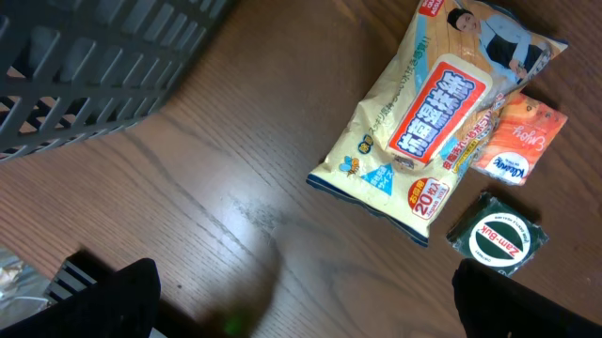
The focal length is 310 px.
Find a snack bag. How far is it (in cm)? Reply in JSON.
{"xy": [468, 56], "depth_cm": 23.9}
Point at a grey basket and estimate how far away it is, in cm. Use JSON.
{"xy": [97, 54], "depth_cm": 16.6}
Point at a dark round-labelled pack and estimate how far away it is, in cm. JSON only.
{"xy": [494, 236], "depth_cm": 28.8}
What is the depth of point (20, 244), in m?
0.37
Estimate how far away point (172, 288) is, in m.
0.36
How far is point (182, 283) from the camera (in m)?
0.36
